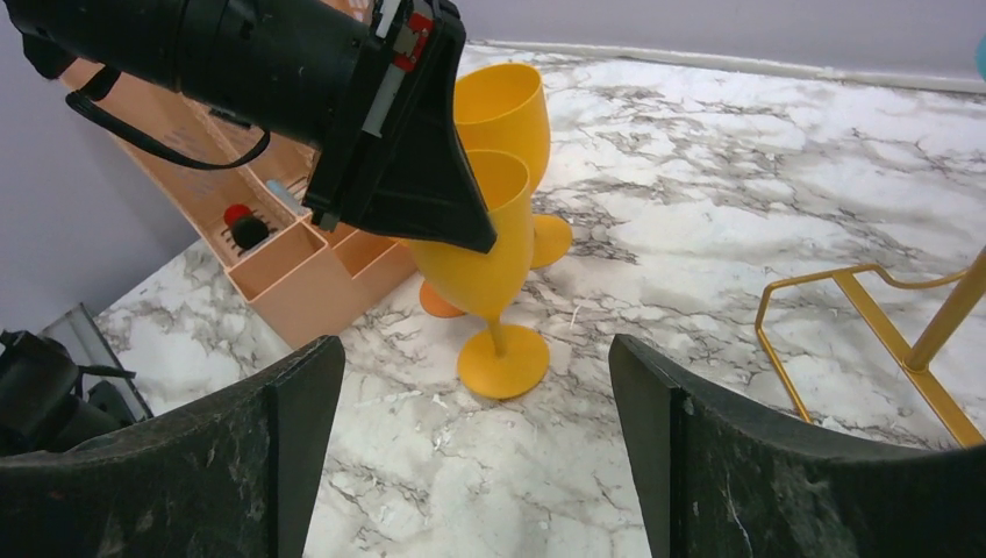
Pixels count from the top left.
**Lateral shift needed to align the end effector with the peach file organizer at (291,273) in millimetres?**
Left: 169 mm

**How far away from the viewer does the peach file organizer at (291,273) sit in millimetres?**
Approximately 430 mm

